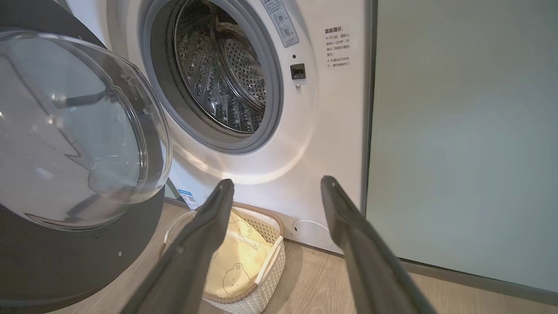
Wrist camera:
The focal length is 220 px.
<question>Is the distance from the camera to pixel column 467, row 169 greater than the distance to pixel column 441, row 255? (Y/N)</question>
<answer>N</answer>
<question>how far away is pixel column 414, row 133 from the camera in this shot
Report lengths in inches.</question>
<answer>approximately 11.0 inches</answer>
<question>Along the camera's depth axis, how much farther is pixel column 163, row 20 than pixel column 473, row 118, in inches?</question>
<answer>approximately 5.2 inches</answer>
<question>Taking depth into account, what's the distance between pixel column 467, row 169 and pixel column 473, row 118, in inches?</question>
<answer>approximately 3.1 inches</answer>
